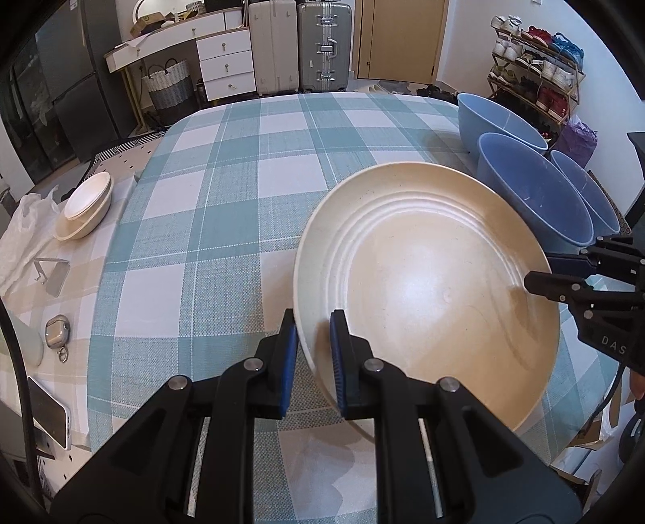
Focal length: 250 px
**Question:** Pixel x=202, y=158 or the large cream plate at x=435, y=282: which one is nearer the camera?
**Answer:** The large cream plate at x=435, y=282 is the nearer one.

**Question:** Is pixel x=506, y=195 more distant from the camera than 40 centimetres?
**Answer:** No

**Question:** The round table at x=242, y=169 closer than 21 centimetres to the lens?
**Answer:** No

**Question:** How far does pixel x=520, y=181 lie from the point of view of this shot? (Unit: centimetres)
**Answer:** Its depth is about 28.1 centimetres.

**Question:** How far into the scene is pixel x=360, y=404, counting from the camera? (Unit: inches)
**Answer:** Its depth is about 2.5 inches.

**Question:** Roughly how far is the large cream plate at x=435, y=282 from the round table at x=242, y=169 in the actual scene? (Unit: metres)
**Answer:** They're about 0.314 metres apart.

